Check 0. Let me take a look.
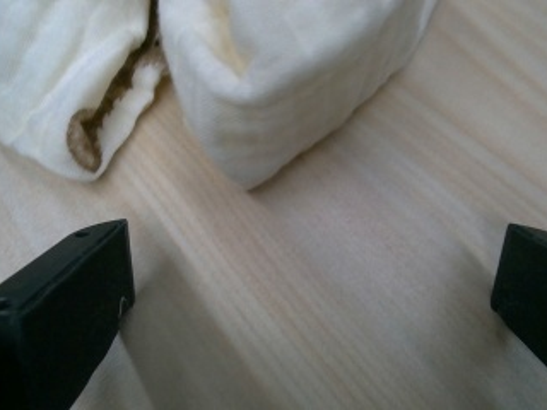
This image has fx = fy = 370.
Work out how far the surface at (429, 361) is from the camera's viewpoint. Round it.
9 centimetres
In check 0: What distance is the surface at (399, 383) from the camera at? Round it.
9 centimetres
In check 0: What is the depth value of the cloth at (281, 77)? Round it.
8 centimetres
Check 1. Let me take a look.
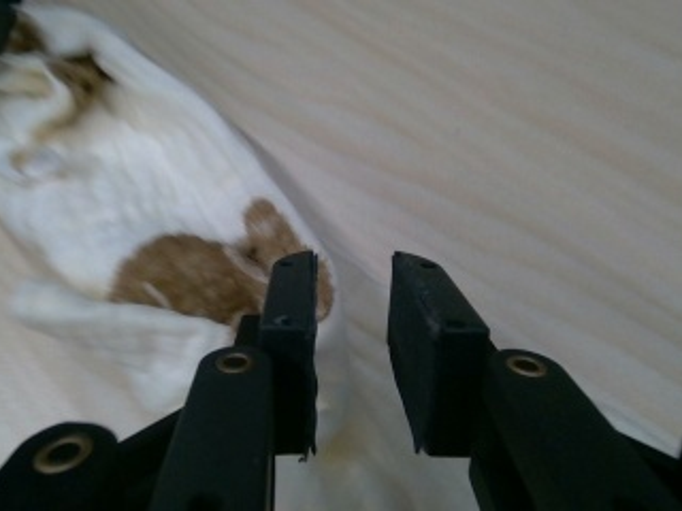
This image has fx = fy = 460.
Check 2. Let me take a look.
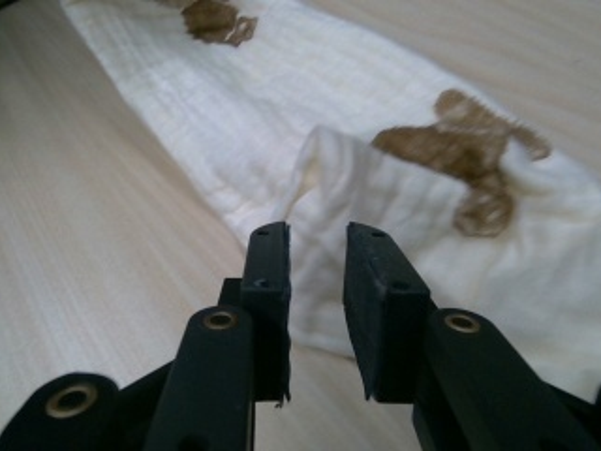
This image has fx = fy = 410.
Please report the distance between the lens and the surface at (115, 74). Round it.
21 centimetres
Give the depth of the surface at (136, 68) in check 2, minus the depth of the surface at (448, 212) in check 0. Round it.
11 centimetres
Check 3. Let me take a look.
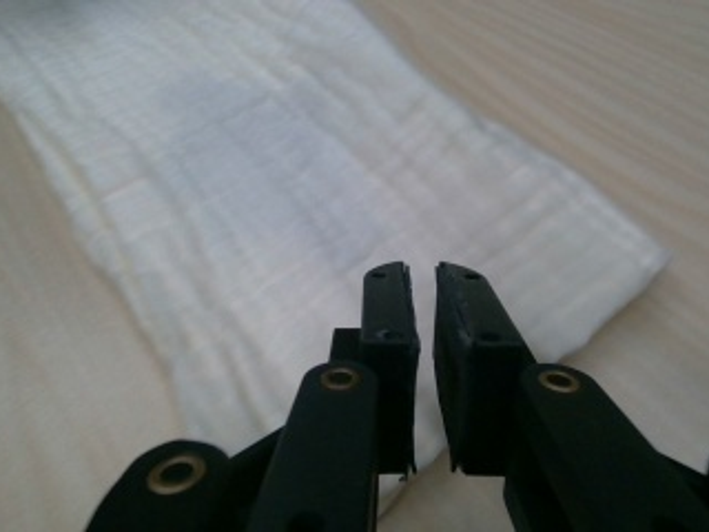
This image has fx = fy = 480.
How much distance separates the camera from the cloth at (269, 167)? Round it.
18 centimetres
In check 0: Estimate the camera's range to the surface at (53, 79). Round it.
11 centimetres
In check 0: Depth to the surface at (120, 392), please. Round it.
9 centimetres
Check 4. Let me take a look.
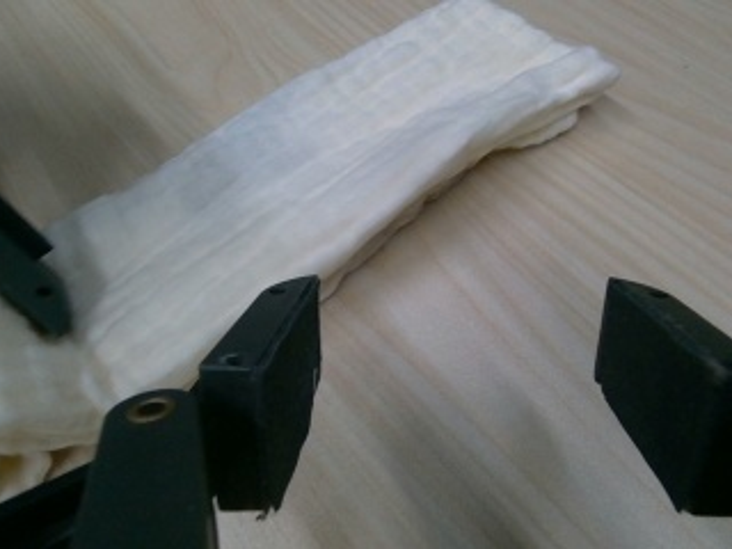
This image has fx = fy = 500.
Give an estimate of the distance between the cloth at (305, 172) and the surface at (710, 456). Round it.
13 centimetres
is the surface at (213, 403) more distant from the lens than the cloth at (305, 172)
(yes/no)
no
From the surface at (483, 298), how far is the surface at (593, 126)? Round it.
8 centimetres
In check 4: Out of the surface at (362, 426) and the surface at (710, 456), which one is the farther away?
the surface at (362, 426)
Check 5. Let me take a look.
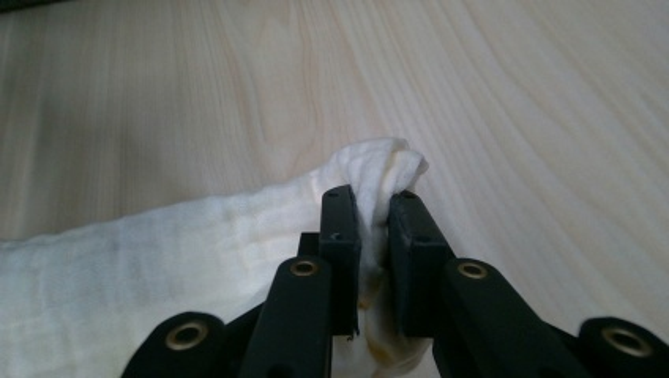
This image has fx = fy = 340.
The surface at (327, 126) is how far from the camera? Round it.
18 centimetres
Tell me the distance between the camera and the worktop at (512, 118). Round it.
17 centimetres
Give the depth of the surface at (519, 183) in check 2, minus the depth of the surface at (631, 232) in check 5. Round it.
-3 centimetres
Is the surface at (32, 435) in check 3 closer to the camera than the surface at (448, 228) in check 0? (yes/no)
no
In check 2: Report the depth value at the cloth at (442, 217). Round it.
12 centimetres
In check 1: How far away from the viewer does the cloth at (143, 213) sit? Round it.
15 centimetres
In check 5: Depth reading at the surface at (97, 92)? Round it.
20 centimetres
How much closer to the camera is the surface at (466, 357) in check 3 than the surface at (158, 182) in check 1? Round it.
9 centimetres
